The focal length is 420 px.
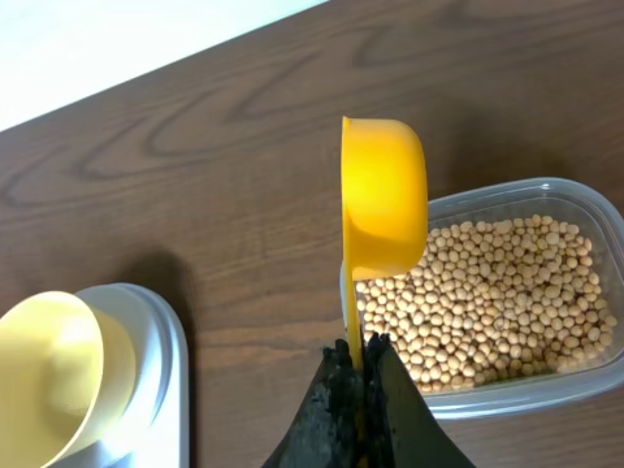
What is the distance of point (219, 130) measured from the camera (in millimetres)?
434

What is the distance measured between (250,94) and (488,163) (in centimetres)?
24.8

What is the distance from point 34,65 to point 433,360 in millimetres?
513

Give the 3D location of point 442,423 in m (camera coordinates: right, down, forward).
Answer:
(0.087, 0.126, 0.273)

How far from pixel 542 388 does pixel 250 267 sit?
24.1 cm

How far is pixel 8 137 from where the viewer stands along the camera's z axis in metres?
0.56

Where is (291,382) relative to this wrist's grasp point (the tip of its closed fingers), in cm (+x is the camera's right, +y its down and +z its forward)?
(-2.3, 7.8, 22.5)

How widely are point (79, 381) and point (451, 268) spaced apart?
0.29 metres

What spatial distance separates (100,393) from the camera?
0.926 ft

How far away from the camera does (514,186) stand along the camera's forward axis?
0.767 ft

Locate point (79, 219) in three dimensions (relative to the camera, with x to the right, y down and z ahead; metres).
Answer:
(-0.242, -0.016, 0.463)

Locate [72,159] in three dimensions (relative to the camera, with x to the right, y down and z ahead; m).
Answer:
(-0.271, -0.085, 0.501)

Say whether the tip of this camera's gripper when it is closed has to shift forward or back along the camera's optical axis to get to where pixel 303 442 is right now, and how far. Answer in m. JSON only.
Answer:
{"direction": "back", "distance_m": 0.031}

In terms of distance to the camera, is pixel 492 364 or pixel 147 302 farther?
pixel 147 302

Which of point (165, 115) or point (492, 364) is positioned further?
point (165, 115)

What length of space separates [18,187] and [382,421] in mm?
578

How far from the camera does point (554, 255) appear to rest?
0.24 metres

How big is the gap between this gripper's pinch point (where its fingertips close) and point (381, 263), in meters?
0.05

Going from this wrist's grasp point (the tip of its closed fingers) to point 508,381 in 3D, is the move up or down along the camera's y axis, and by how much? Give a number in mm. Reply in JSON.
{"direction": "down", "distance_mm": 45}

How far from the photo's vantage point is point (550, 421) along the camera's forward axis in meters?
0.25

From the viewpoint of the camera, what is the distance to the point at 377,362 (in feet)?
0.28

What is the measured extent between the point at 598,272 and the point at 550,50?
0.693 ft

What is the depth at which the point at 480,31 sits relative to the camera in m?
0.37

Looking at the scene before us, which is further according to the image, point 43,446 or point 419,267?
point 43,446

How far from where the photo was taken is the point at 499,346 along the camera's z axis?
0.760 ft

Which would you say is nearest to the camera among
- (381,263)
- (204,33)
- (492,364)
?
(381,263)

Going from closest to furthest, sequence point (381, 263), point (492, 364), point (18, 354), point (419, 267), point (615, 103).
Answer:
point (381, 263) < point (492, 364) < point (419, 267) < point (615, 103) < point (18, 354)
